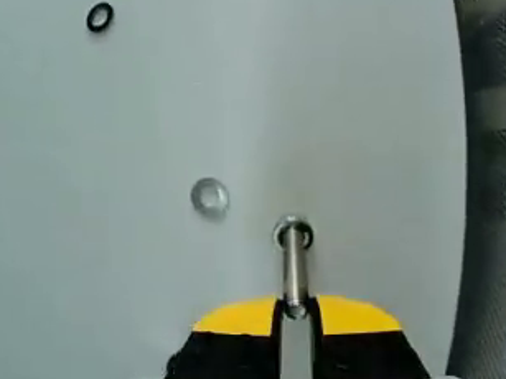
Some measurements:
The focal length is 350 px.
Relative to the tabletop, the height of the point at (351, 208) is 0.000m.
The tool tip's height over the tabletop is 0.052m.
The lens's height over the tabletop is 0.178m.
